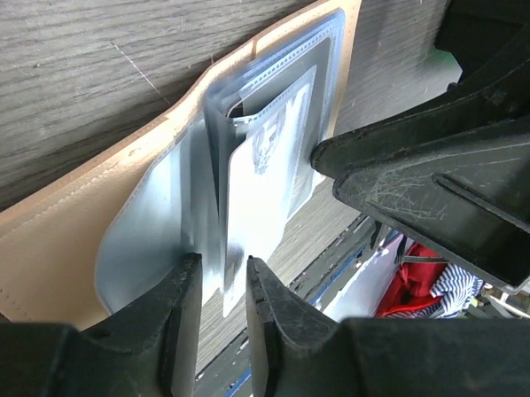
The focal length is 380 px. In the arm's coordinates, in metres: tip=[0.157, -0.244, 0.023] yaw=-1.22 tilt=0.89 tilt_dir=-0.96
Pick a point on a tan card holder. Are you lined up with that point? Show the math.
Tan card holder: pixel (22, 258)
Where the gripper would land if lowered vertically: (221, 260)
Error right in the image ≈ -0.061 m
Error up in the image ≈ 0.043 m
Image right, in the arm's axes = (cos(yaw), sin(yaw)) = (cos(-1.22), sin(-1.22)) = (0.344, -0.939)
Image up, in the arm's axes = (-sin(yaw), cos(yaw)) = (0.939, 0.344)
Move = error right × image right + error up × image up = -0.061 × (0.344, -0.939) + 0.043 × (0.939, 0.344) = (0.019, 0.072) m
New position = tip + move = (0.157, -0.244) + (0.019, 0.072) = (0.176, -0.172) m
Distance to move = √(0.019² + 0.072²) = 0.074 m
Lined up (within 0.02 m)? 0.074 ≥ 0.02, so no
